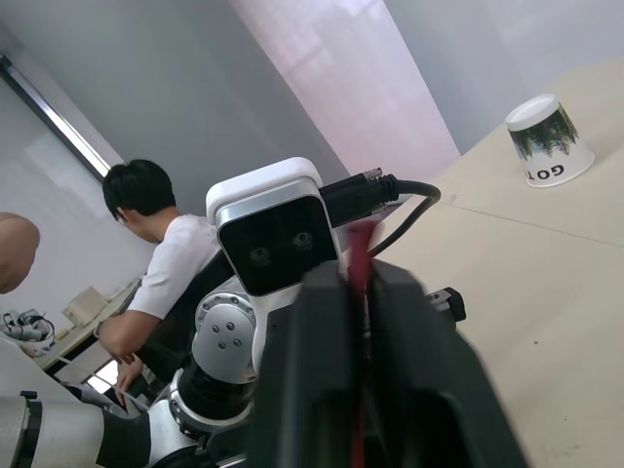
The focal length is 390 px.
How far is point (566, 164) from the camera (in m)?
0.449
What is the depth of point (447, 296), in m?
0.155
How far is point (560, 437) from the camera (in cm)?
24.0
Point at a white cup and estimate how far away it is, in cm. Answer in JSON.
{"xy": [551, 150], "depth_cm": 44.8}
